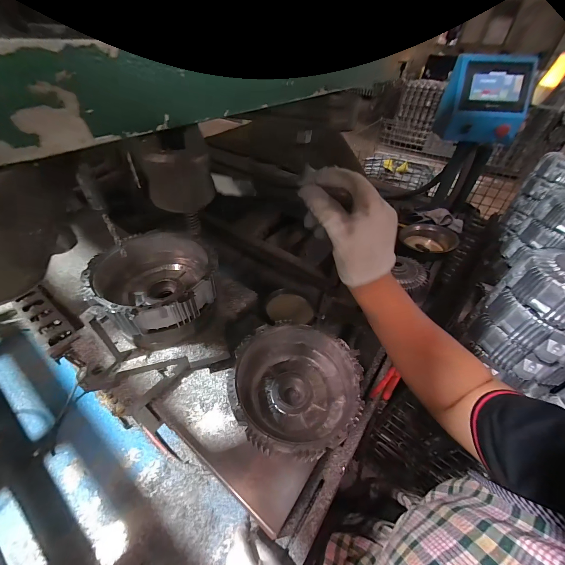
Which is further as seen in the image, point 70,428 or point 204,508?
point 70,428

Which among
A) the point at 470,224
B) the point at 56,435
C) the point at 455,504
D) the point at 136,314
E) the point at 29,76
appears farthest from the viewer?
the point at 470,224

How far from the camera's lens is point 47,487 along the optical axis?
0.466 m

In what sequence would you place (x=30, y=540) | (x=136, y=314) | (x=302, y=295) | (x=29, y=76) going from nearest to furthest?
(x=29, y=76) → (x=136, y=314) → (x=30, y=540) → (x=302, y=295)

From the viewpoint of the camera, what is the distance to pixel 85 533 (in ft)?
1.399

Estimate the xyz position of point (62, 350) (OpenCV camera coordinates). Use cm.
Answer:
(-38.9, 12.0, 45.7)

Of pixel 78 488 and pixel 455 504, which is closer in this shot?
pixel 455 504

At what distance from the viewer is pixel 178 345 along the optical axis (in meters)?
0.436

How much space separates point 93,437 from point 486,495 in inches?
25.76

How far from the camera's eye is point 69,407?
0.560 m

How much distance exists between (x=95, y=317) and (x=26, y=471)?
0.394 m

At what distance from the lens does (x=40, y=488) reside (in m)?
0.465

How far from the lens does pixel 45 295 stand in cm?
57.1

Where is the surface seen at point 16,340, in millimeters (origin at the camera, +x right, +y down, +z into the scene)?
(-691, 150, 670)

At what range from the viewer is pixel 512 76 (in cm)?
76.9

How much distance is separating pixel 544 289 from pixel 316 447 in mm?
474

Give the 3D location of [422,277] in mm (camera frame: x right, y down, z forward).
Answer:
(414, -15, 763)

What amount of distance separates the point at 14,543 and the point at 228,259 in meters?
0.785

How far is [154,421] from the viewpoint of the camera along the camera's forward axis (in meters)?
0.457

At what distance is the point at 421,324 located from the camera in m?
0.305

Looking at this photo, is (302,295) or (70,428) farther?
(302,295)

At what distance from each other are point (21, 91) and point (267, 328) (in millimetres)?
386

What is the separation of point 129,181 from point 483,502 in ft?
3.478
